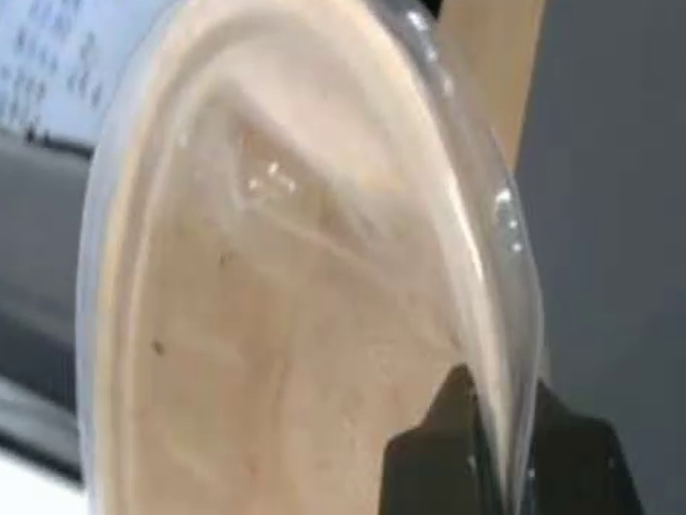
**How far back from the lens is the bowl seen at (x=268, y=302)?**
20.2 cm.

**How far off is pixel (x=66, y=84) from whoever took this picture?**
265.3 cm.

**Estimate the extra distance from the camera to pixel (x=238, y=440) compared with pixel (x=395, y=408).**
2.9 cm.

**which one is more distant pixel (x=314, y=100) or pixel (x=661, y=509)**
Pixel (x=661, y=509).

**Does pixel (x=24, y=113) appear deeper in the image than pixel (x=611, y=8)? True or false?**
True.

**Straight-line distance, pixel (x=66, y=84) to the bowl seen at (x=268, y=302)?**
265.9 cm.

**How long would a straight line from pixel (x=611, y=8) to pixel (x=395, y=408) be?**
33.7 cm.

